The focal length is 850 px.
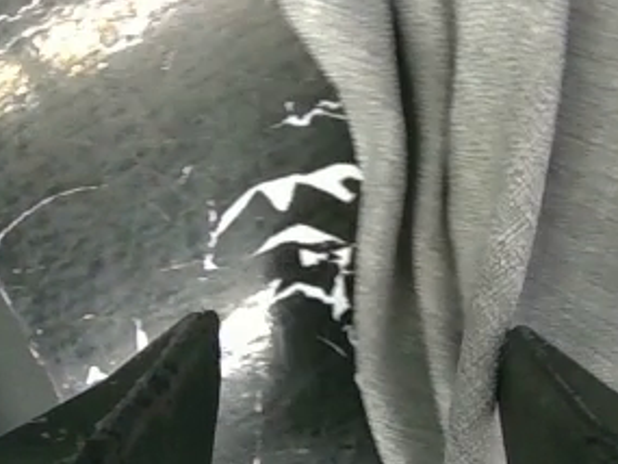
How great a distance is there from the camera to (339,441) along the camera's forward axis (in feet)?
0.61

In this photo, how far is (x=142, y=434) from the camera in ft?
0.33

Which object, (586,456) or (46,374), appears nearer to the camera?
(586,456)

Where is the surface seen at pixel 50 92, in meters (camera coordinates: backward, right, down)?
(-0.184, -0.055, -0.030)

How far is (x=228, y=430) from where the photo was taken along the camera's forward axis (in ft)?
0.62

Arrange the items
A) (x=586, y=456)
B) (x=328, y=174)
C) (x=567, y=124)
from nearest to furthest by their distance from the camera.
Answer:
(x=586, y=456)
(x=567, y=124)
(x=328, y=174)

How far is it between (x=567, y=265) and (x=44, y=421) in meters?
0.10

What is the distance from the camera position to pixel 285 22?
174mm

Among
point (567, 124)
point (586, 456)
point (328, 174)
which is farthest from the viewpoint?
point (328, 174)

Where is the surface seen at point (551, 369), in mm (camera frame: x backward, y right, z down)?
(-117, 34, 19)

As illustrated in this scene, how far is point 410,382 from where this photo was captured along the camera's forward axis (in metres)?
0.17

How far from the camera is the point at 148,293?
0.19 metres

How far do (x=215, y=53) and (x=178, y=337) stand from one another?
0.220ft

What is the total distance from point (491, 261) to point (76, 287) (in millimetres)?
93

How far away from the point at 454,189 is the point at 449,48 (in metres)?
0.03

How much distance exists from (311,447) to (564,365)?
81 millimetres

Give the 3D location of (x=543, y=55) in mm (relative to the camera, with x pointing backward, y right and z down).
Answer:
(-139, 39, -29)

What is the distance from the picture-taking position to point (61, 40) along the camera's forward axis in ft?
0.60

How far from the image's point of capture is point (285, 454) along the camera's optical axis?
7.39 inches

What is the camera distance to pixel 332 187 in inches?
6.99

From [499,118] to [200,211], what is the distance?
0.07m

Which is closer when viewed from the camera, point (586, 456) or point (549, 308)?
point (586, 456)

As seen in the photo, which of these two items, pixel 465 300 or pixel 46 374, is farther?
pixel 46 374
